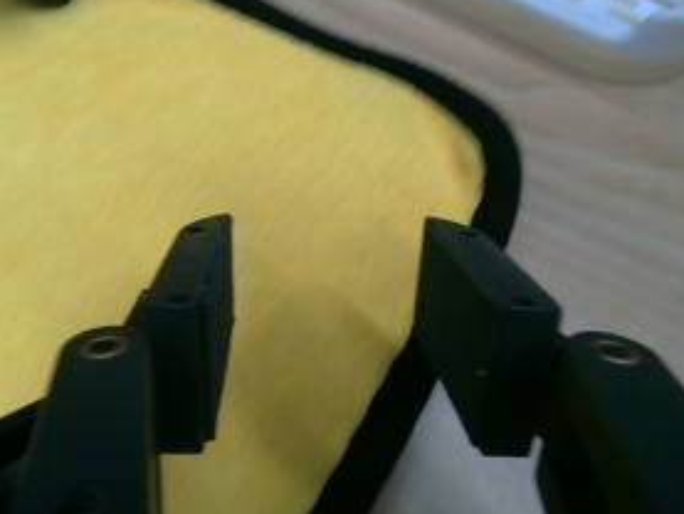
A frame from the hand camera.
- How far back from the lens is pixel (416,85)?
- Roughly 0.167 m.
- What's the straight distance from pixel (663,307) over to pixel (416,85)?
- Roughly 0.090 m.
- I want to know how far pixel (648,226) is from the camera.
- It's 0.157 m away.
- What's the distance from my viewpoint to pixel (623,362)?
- Estimated at 0.070 m.
